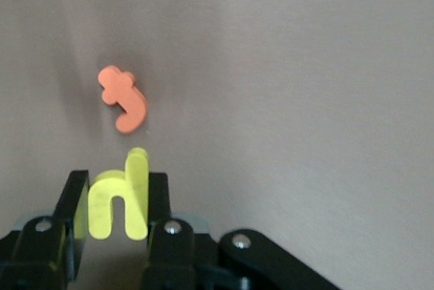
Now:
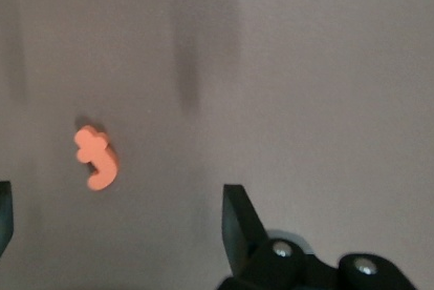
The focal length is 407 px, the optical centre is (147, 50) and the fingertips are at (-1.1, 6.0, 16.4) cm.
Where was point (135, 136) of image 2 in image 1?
[161, 74]
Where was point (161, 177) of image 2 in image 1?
[194, 114]
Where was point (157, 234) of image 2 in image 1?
[194, 177]
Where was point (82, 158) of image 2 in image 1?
[107, 99]
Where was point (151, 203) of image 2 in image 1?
[185, 143]
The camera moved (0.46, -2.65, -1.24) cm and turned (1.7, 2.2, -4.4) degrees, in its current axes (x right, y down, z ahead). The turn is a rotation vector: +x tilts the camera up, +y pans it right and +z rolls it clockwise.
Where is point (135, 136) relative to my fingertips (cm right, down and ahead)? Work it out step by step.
Same point in image 1: (161, 74)
Lens distortion: small
Corrected for the turn = (161, 74) rotated by (-1.7, -2.2, 4.4) degrees = (143, 87)
Shift in y = 87 − 136 = -49 px
Pixels from centre = 87 − 50 = 37 px
Depth = (focal length × move down − pixels from centre × move ahead) ÷ shift = (407 × (-2.65) − 37 × (-1.24)) ÷ (-49) = (-1078.55 − (-45.88)) ÷ (-49) = -1032.67 ÷ (-49) = 21.1 cm
Right of the camera = (x − centre x) × depth ÷ focal length = (135 − 147) × 21.1 ÷ 407 = -0.6 cm
Down from the camera = (y − centre y) × depth ÷ focal length = (136 − 50) × 21.1 ÷ 407 = 4.5 cm
Offset = (right, down, depth) − fingertips = (-0.6, 4.5, 21.1) − (-1.1, 6.0, 16.4) = (0.5, -1.5, 4.7) cm
Between the fingers? no
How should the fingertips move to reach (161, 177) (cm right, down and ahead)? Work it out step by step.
Same point in image 1: (194, 114)
Lens distortion: small
Corrected for the turn = (194, 114) rotated by (-1.7, -2.2, 4.4) degrees = (173, 129)
Shift in y = 129 − 177 = -48 px
Pixels from centre = 129 − 50 = 79 px
Depth = (focal length × move down − pixels from centre × move ahead) ÷ shift = (407 × (-2.65) − 79 × (-1.24)) ÷ (-48) = (-1078.55 − (-97.96)) ÷ (-48) = -980.59 ÷ (-48) = 20.4 cm
Right of the camera = (x − centre x) × depth ÷ focal length = (161 − 147) × 20.4 ÷ 407 = 0.7 cm
Down from the camera = (y − centre y) × depth ÷ focal length = (177 − 50) × 20.4 ÷ 407 = 6.4 cm
Offset = (right, down, depth) − fingertips = (0.7, 6.4, 20.4) − (-1.1, 6.0, 16.4) = (1.8, 0.4, 4.0) cm
Between the fingers? no
